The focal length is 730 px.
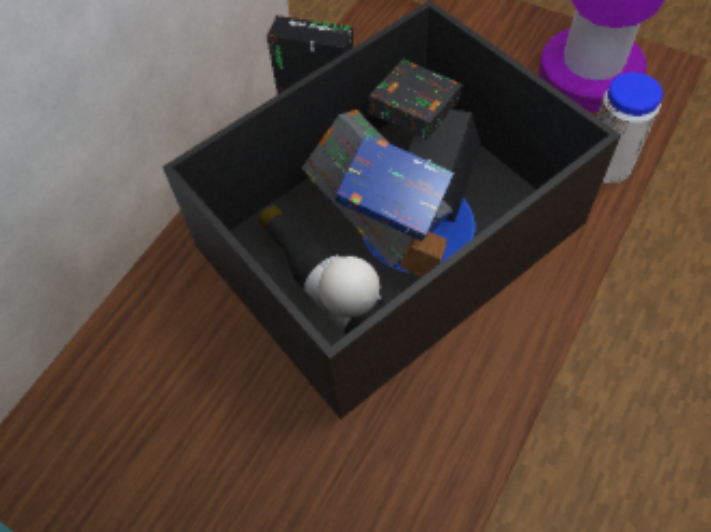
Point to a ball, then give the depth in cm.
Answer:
(350, 287), 75.8 cm

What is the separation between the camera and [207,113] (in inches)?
54.01

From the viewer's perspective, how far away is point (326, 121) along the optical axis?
3.041 feet

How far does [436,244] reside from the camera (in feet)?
2.645

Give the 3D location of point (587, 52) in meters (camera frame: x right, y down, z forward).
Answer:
(0.309, -0.286, 0.979)

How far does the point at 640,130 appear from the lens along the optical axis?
871mm

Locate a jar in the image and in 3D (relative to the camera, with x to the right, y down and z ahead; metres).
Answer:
(630, 117), at (0.318, -0.173, 0.856)

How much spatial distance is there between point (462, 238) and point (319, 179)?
0.628 ft

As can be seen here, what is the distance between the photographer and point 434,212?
0.778 meters

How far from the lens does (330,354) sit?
67.2 cm

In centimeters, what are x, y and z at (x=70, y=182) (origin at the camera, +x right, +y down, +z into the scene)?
(-44.7, -13.2, 111.4)

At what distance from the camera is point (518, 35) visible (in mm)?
1112

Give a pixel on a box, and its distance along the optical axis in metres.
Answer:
[414,100], 0.859 metres

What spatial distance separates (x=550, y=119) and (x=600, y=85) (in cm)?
20.4

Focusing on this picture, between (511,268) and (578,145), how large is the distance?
15.9 centimetres

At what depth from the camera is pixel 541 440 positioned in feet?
5.030
